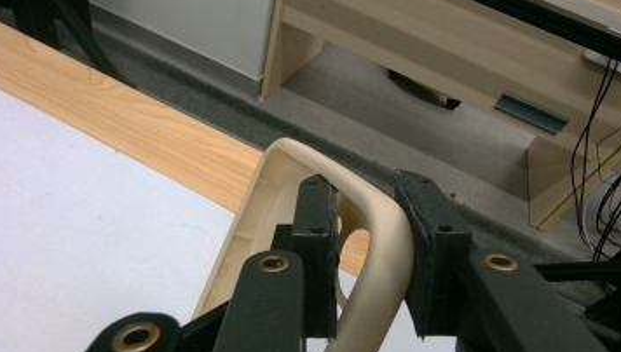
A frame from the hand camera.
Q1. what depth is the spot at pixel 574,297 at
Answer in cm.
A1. 116.6 cm

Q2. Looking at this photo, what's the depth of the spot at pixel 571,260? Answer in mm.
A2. 1295 mm

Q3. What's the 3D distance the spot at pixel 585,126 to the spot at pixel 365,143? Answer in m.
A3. 0.735 m

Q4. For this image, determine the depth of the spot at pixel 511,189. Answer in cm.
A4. 151.6 cm

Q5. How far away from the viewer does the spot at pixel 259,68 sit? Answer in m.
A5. 1.466 m

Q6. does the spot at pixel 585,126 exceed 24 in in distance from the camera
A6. yes

